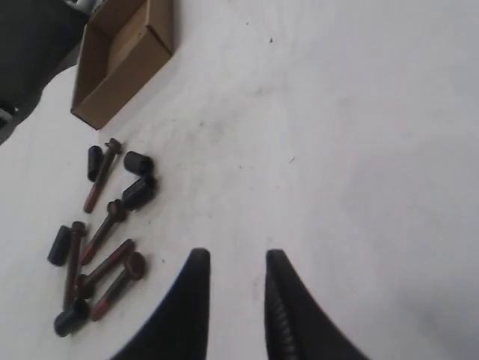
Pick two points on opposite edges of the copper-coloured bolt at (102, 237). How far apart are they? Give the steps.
Actual size ≈ 6.1 cm
Edges: (91, 259), (121, 201)
Apparent size = √((121 − 91)² + (259 − 201)²) = 65 px
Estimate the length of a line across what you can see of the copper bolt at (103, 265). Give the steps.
Actual size ≈ 6.1 cm
Edges: (78, 294), (127, 239)
Apparent size = √((127 − 78)² + (294 − 239)²) = 74 px
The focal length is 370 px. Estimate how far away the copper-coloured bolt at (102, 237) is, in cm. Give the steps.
Depth = focal length × actual size / apparent size = 370 × 6.1 / 65 = 34.7 cm
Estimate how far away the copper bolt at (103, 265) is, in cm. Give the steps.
Depth = focal length × actual size / apparent size = 370 × 6.1 / 74 = 30.5 cm
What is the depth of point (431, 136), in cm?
17.9
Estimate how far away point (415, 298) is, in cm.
15.8
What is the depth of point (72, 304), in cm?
30.3
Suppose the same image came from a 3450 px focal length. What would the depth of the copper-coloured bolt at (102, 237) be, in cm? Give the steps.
Depth = focal length × actual size / apparent size = 3450 × 6.1 / 65 = 323.8 cm
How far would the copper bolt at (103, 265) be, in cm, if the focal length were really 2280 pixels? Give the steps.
Depth = focal length × actual size / apparent size = 2280 × 6.1 / 74 = 187.9 cm
